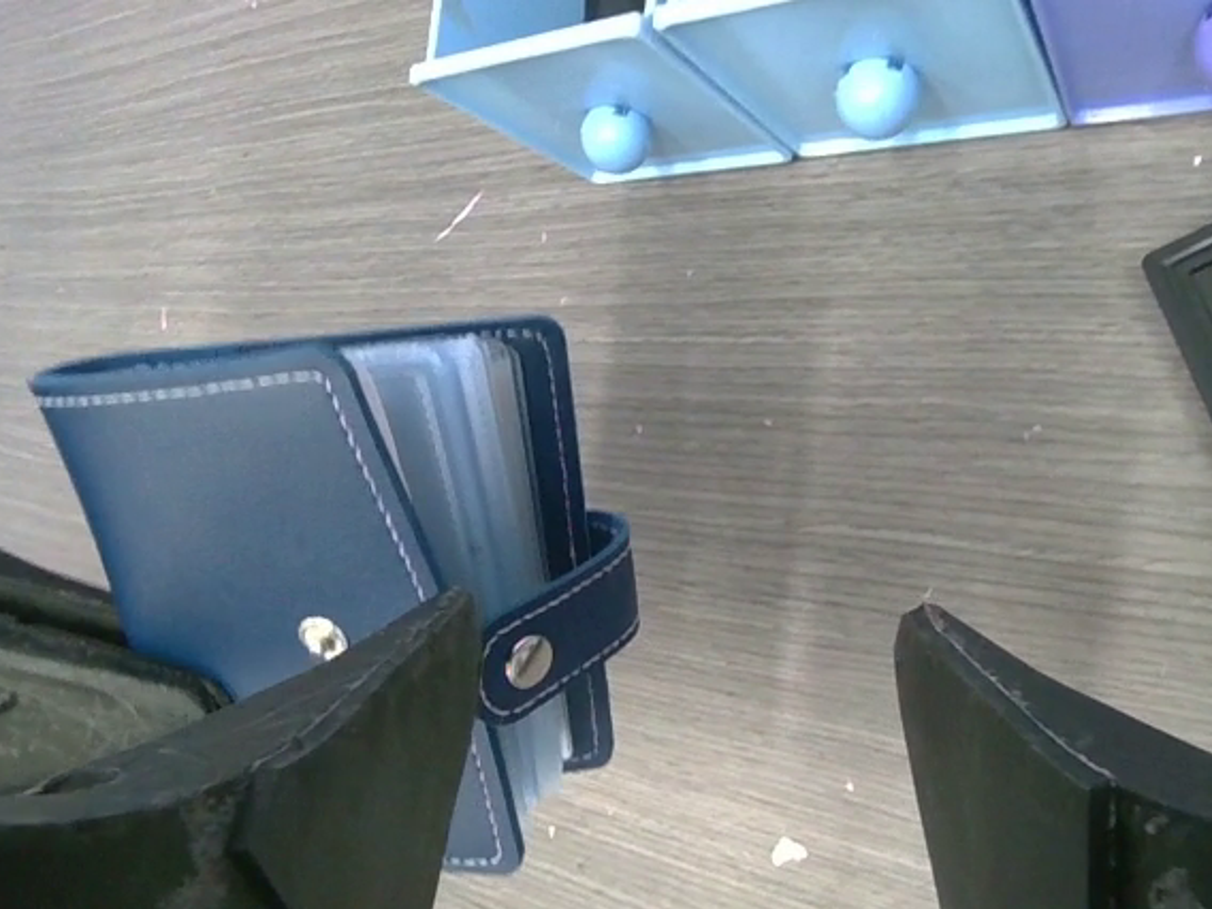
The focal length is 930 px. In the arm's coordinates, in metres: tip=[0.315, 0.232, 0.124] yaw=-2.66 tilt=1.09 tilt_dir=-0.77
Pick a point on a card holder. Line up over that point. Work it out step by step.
Card holder: at (325, 479)
Spot straight below the gripper: (910, 622)
Gap right in the picture: about -0.042 m
Gap up in the picture: about 0.021 m
Picture right, in the arm's axes = (cos(yaw), sin(yaw)) = (cos(-2.66), sin(-2.66)) = (-0.886, -0.463)
Picture up, in the arm's axes = (-sin(yaw), cos(yaw)) = (0.463, -0.886)
Move = gap right * picture right + gap up * picture up = -0.042 * (-0.886, -0.463) + 0.021 * (0.463, -0.886) = (0.047, 0.001) m
New position = tip + move = (0.315, 0.232) + (0.047, 0.001) = (0.362, 0.233) m
Distance to move = sqrt(0.047^2 + 0.001^2) = 0.047 m
Lined up already (within 0.02 m)? 0.047 >= 0.02, so no
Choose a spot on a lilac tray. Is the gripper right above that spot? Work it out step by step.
Lilac tray: at (1155, 58)
Spot straight below the gripper: (910, 622)
Gap right in the picture: about 0.067 m
Gap up in the picture: about 0.118 m
Picture right, in the arm's axes = (cos(yaw), sin(yaw)) = (cos(-2.66), sin(-2.66)) = (-0.886, -0.463)
Picture up, in the arm's axes = (-sin(yaw), cos(yaw)) = (0.463, -0.886)
Move = gap right * picture right + gap up * picture up = 0.067 * (-0.886, -0.463) + 0.118 * (0.463, -0.886) = (-0.005, -0.136) m
New position = tip + move = (0.315, 0.232) + (-0.005, -0.136) = (0.310, 0.096) m
Distance to move = sqrt((-0.005)^2 + (-0.136)^2) = 0.136 m
Lined up (within 0.02 m)? 0.136 >= 0.02, so no
